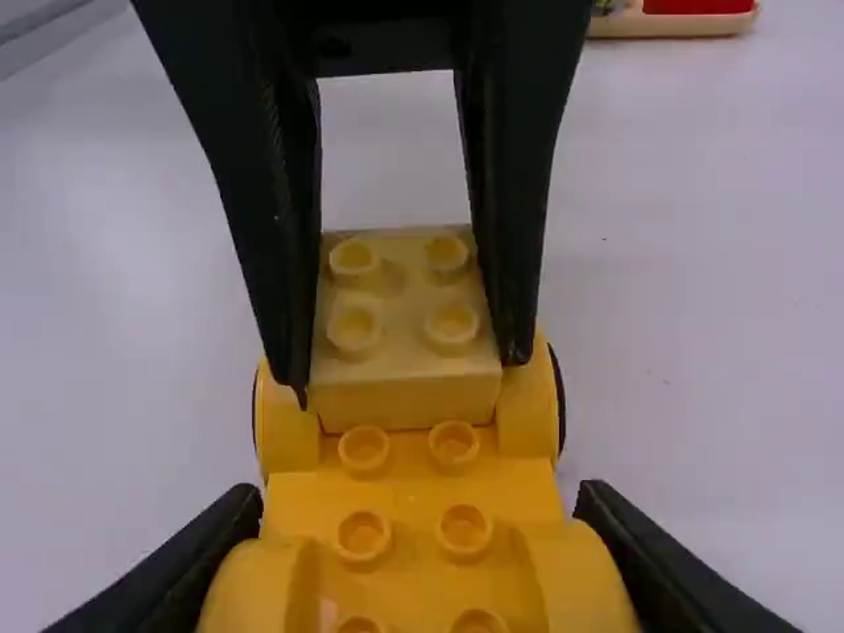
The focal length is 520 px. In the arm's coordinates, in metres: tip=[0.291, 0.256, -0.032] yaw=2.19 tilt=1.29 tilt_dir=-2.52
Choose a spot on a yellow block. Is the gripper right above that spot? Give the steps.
Yellow block: at (402, 350)
Spot straight below the gripper: (427, 512)
Error right in the picture ~ -0.004 m
Error up in the picture ~ 0.017 m
Picture right, in the arm's axes = (cos(yaw), sin(yaw)) = (cos(2.19), sin(2.19)) = (-0.580, 0.814)
Picture up, in the arm's axes = (-sin(yaw), cos(yaw)) = (-0.814, -0.580)
Move = error right * picture right + error up * picture up = -0.004 * (-0.580, 0.814) + 0.017 * (-0.814, -0.580) = (-0.012, -0.013) m
Target = tip + move = (0.291, 0.256) + (-0.012, -0.013) = (0.279, 0.243) m
Length of the move = sqrt((-0.012)**2 + (-0.013)**2) = 0.018 m
Lined up (within 0.02 m)? 0.018 < 0.02, so yes
